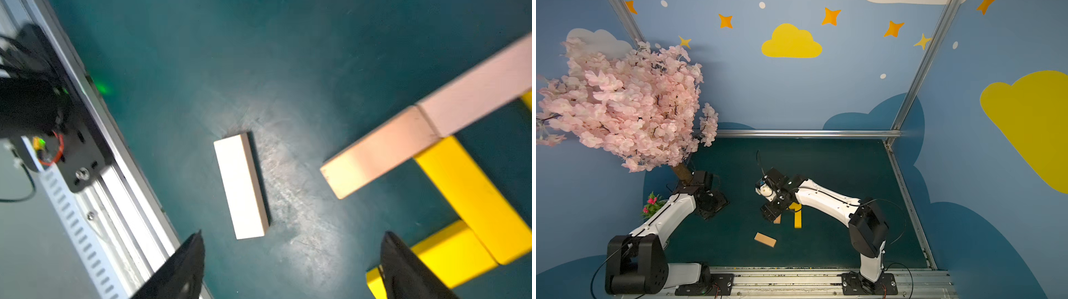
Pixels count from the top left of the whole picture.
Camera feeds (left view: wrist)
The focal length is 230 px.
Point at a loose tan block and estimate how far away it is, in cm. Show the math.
Position in the image: (242, 184)
Edges: (225, 191), (258, 183)
Apparent size = √((258 - 225)² + (191 - 183)²) = 34 px
Physical size ≈ 3.4 cm
Distance from the camera = focal length × physical size / apparent size = 230 × 3.4 / 34 = 23.0 cm
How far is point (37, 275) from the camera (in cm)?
30.7
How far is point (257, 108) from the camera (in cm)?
22.0
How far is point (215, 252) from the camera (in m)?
0.24
